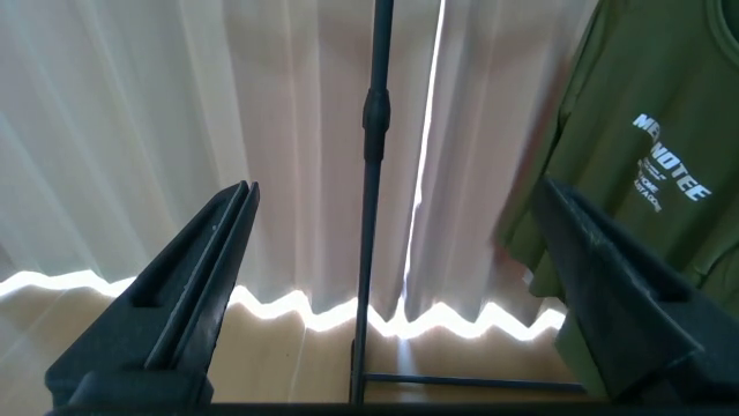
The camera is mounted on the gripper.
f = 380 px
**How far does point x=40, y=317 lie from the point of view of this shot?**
1.128 meters

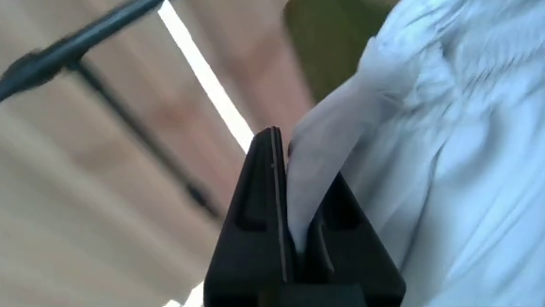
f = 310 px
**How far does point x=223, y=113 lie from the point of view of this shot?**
0.708 meters

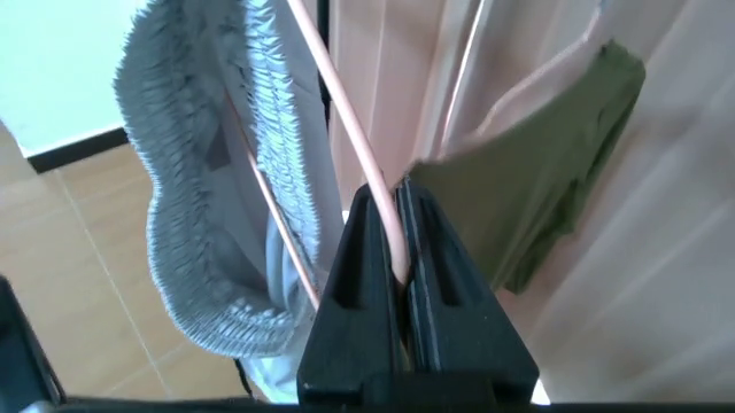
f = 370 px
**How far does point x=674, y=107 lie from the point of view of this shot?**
0.483 meters

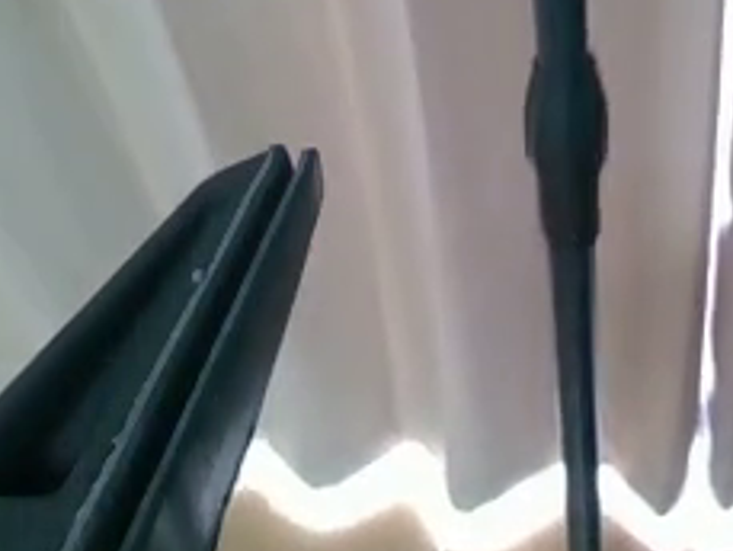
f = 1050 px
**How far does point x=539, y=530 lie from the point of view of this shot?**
1.106 meters

